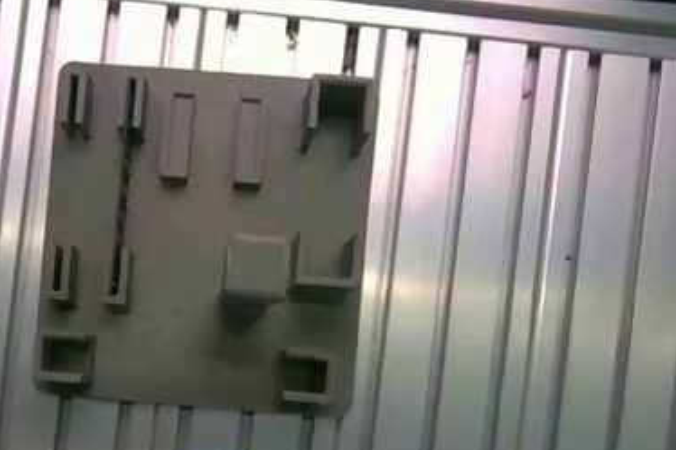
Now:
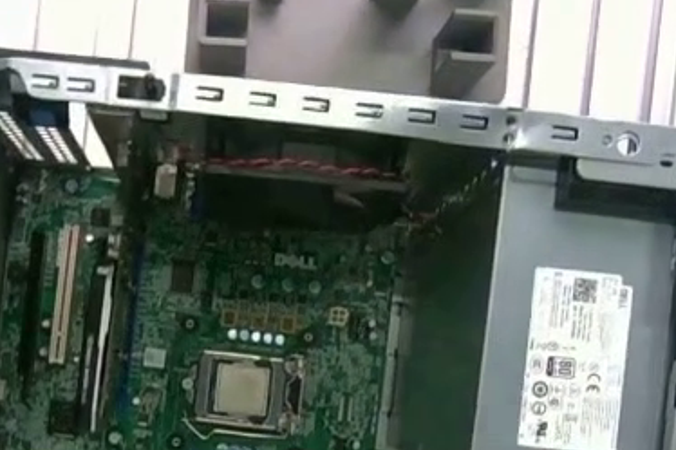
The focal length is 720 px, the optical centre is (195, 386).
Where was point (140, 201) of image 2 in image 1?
out of view
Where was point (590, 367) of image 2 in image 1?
out of view
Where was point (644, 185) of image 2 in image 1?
out of view
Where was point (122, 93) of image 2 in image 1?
out of view
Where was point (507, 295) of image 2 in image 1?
out of view
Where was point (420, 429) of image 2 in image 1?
out of view
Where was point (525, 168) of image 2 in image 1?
out of view
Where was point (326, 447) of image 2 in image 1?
out of view
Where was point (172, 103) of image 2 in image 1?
out of view
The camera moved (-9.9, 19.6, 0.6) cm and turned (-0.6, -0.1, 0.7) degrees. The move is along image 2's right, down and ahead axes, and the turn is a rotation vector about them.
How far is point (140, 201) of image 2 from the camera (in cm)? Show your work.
Match in image 1: out of view, so can't triangulate
Estimated depth: about 45.3 cm
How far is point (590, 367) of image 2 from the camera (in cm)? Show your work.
Match in image 1: out of view, so can't triangulate
Estimated depth: about 30.8 cm
